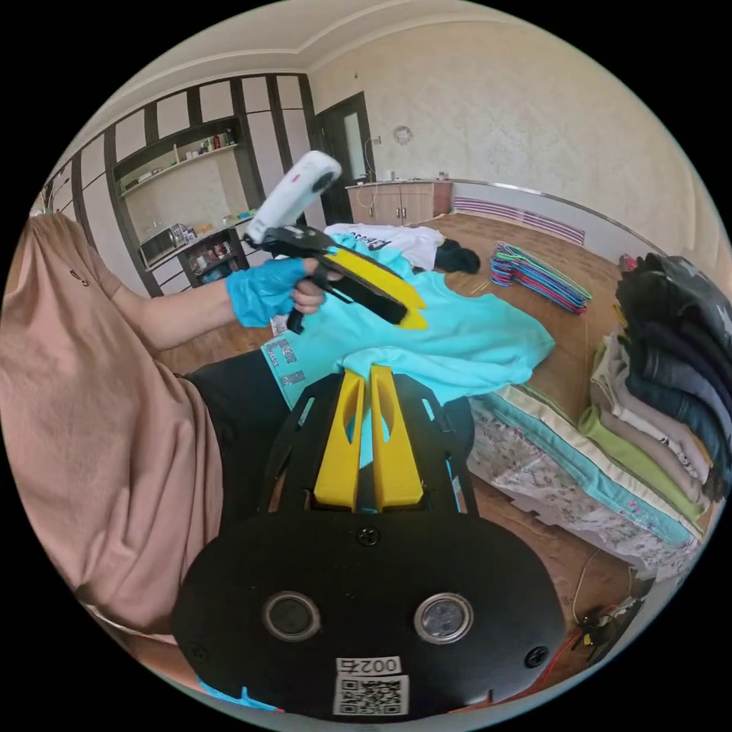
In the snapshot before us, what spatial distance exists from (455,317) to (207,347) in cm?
235.6

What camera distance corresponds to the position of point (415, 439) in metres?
0.077

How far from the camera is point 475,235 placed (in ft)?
4.035

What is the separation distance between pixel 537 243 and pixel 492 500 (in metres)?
1.781

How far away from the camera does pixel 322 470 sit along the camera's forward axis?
66 mm

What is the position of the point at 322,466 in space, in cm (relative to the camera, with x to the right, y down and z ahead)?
(-1.5, 3.3, 6.7)

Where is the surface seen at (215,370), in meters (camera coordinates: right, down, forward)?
(-0.317, 0.000, 0.375)

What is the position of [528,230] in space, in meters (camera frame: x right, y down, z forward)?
(1.548, -1.349, 1.448)

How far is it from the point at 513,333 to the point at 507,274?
0.372 metres

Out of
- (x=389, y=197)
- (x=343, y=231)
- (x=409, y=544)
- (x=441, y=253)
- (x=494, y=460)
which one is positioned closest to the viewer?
(x=409, y=544)

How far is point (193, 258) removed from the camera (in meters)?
2.275

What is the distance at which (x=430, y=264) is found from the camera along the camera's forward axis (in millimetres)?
774

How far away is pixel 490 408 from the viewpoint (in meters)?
0.412

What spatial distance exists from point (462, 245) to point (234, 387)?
1.284m

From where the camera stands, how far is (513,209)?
1.522 m

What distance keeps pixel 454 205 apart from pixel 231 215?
3.364m

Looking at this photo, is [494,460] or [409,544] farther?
[494,460]

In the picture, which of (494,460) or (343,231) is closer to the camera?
(494,460)

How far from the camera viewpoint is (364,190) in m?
2.113

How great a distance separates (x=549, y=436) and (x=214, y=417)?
0.616m

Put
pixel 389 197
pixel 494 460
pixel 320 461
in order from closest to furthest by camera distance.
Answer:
pixel 320 461 < pixel 494 460 < pixel 389 197

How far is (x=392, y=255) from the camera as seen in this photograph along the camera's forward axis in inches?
26.53

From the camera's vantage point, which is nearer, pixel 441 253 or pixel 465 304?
pixel 465 304
